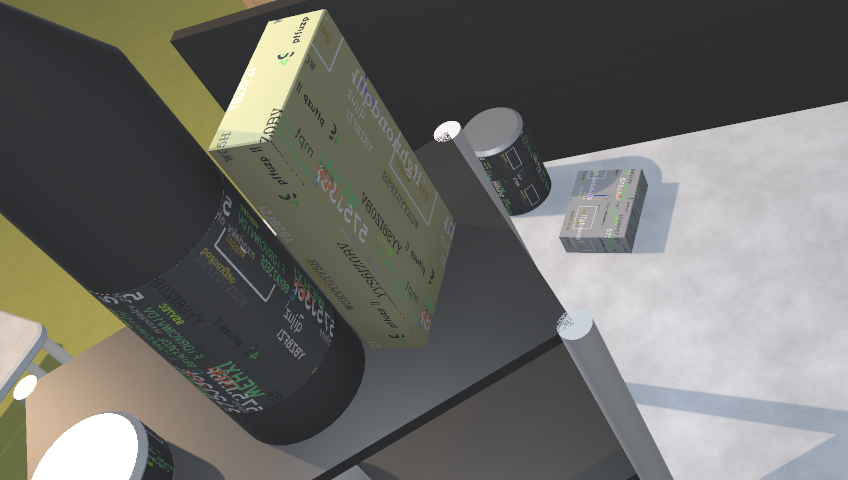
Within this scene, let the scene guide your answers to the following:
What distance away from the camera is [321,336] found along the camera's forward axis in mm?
521

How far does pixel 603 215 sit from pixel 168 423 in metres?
0.55

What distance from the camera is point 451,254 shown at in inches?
23.21

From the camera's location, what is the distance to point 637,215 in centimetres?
100.8

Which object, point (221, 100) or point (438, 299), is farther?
point (221, 100)

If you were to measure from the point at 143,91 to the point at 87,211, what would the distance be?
0.06 m

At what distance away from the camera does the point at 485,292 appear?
559 mm

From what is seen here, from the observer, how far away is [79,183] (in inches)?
15.54

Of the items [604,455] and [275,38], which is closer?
[275,38]

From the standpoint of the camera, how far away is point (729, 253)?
942mm

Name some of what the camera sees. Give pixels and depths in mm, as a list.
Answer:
- box [604, 211]: 1004 mm

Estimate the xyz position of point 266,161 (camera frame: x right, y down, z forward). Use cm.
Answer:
(-7.4, -3.7, 44.2)

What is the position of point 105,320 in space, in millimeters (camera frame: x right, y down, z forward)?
(-951, 240, 2820)

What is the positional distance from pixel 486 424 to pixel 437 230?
201mm

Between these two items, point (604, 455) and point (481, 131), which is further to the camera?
point (481, 131)

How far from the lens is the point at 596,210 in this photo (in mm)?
1009

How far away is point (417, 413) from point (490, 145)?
53.9 cm

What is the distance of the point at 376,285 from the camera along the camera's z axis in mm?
508
